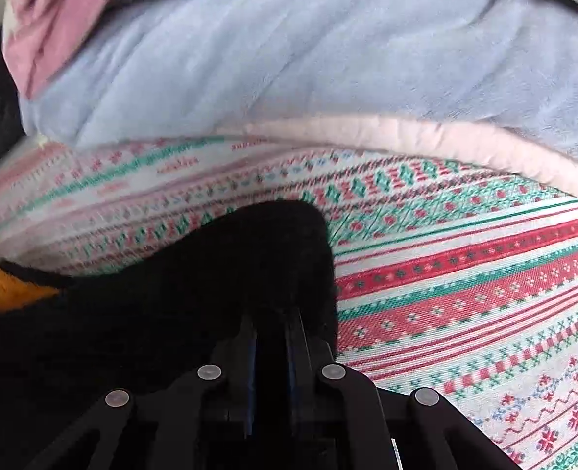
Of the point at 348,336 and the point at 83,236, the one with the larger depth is the point at 83,236.
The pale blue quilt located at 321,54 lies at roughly 17.1 centimeters from the camera.
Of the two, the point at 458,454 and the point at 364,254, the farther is the point at 364,254.
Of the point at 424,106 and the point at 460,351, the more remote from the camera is the point at 424,106.
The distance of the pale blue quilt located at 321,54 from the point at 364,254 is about 13.2 centimeters.
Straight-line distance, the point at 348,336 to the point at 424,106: 15.0 centimeters.
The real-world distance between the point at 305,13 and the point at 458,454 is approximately 22.3 centimeters.
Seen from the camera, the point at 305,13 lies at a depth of 15.7 centimeters.
